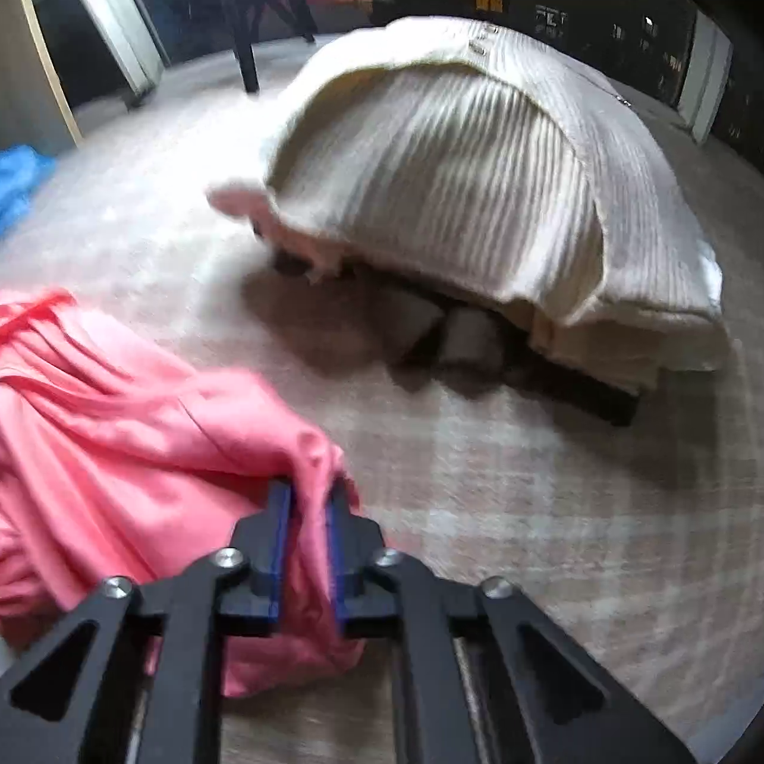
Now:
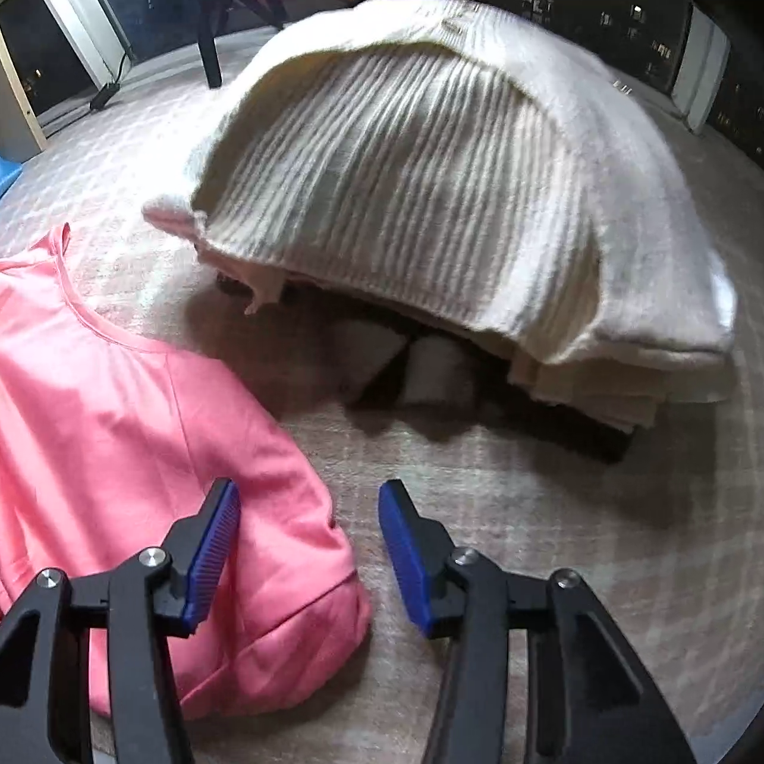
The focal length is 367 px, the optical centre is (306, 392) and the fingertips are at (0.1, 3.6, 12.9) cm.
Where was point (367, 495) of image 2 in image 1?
[408, 446]
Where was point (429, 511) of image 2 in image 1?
[465, 460]
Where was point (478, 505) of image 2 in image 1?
[508, 454]
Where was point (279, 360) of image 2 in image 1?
[329, 329]
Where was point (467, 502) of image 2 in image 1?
[497, 451]
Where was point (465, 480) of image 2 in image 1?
[496, 431]
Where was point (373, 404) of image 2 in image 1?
[414, 365]
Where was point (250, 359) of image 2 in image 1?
[303, 328]
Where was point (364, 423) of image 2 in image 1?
[405, 380]
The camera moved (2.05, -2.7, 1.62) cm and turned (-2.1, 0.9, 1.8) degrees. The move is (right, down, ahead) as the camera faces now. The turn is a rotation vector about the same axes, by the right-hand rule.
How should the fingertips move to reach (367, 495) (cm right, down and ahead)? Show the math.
Match in image 1: (408, 446)
Lens distortion: small
Without the rotation = (408, 446) rotated by (2.1, -0.9, -1.8) degrees = (403, 429)
Parallax in y = 429 − 495 = -66 px
Pixels from centre = 429 − 392 = 37 px
Depth = (focal length × move down − pixels from centre × move ahead) / parallax = (367 × (-2.7) − 37 × 1.62) / (-66) = (-990.9 − 59.94) / (-66) = -1050.84 / (-66) = 15.9 cm
Right of the camera = (x − centre x) × depth / focal length = (367 − 306) × 15.9 / 367 = 2.6 cm
Down from the camera = (y − centre y) × depth / focal length = (495 − 392) × 15.9 / 367 = 4.5 cm
Offset = (right, down, depth) − fingertips = (2.6, 4.5, 15.9) − (0.1, 3.6, 12.9) = (2.5, 0.9, 3.0) cm
Would closing now pinch that exact spot? no
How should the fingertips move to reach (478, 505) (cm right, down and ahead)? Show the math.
Match in image 1: (508, 454)
Lens distortion: too large to triangulate
Depth by eye ≈ 13.9 cm
Right of the camera ≈ 7.4 cm
Down from the camera ≈ 4.8 cm
Offset = (right, down, depth) − fingertips = (7.4, 4.8, 13.9) − (0.1, 3.6, 12.9) = (7.3, 1.2, 1.0) cm
Would closing now pinch that exact spot? no
